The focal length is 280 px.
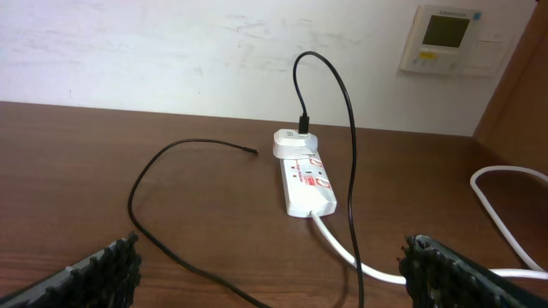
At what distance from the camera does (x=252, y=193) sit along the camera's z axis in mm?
394

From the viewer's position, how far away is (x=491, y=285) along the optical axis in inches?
2.49

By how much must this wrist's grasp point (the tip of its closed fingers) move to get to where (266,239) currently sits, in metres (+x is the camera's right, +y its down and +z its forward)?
(-0.005, 0.065, 0.227)

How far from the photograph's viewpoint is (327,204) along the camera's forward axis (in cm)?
35.9

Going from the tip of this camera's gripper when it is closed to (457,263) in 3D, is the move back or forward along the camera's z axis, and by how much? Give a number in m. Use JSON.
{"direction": "back", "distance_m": 0.022}

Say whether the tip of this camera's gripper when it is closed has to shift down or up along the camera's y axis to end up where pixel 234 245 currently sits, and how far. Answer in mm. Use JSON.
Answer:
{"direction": "down", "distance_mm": 68}

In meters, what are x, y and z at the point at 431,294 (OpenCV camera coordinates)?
(0.046, 0.041, 0.080)

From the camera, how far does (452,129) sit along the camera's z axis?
67.0 cm

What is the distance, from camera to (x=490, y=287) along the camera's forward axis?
0.063 m

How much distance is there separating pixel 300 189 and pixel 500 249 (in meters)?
0.265

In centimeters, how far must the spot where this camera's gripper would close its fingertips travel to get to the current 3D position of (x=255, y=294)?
19.5

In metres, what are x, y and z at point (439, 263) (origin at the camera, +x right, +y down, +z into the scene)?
(0.046, 0.030, 0.076)

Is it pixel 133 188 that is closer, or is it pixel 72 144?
pixel 133 188

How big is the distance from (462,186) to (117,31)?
0.685 m

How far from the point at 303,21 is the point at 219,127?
0.867 ft

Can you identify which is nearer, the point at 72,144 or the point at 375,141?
the point at 72,144

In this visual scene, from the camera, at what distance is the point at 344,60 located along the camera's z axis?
0.573 meters

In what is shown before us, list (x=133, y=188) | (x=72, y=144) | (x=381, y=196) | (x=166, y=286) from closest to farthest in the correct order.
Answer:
(x=166, y=286) < (x=133, y=188) < (x=381, y=196) < (x=72, y=144)

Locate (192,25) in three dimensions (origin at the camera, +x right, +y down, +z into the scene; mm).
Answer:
(-151, -244, 525)

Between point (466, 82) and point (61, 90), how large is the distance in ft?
2.847

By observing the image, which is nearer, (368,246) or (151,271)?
(151,271)

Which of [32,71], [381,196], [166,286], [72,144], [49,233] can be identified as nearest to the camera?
[166,286]

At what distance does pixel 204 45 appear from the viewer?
544 mm

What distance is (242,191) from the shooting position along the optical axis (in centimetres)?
39.8

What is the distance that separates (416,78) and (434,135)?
15.6cm

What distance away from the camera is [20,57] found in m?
0.533

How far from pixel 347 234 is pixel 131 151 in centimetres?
36.1
